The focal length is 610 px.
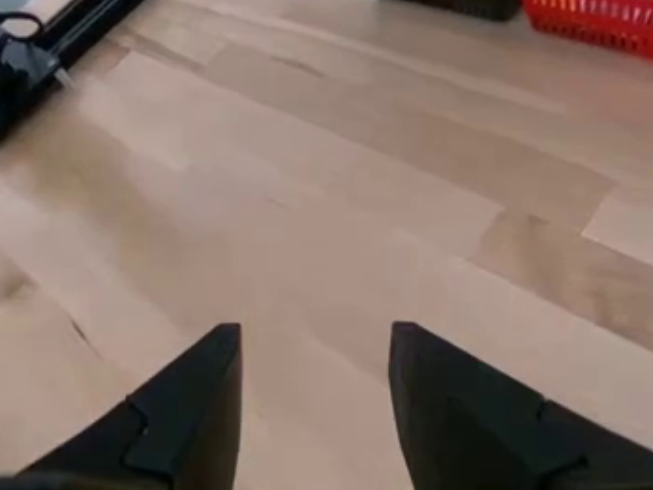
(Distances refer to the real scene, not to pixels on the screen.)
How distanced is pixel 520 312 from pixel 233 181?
0.777 feet

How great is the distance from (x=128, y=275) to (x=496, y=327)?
0.27m

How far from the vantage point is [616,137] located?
41.2 cm

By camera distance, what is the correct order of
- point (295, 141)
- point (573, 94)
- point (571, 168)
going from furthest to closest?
point (295, 141) → point (573, 94) → point (571, 168)

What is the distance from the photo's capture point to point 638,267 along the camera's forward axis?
1.180ft

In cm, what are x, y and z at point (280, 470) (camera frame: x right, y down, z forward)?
(-2.7, 12.8, 34.4)

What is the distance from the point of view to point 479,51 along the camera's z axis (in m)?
0.49

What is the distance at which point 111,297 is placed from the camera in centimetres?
44.6

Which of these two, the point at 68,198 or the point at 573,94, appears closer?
the point at 573,94

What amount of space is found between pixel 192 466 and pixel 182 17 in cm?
64.6

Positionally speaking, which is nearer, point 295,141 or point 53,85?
point 295,141

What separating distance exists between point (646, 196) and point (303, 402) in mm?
239

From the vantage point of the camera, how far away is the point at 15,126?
1.990ft

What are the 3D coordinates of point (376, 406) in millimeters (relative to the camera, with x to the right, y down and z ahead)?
(27, 92, 351)

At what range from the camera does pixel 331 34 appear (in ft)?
1.81

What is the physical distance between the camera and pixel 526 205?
1.315 feet

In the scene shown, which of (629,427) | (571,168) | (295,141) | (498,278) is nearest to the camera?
(629,427)

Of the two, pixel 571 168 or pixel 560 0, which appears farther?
pixel 560 0

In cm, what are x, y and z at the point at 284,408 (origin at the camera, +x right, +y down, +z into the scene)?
(-2.6, 9.8, 36.4)

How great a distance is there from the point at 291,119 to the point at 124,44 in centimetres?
25.5

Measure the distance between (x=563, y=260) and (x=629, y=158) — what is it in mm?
85

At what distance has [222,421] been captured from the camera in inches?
3.15

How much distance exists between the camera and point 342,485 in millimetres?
331
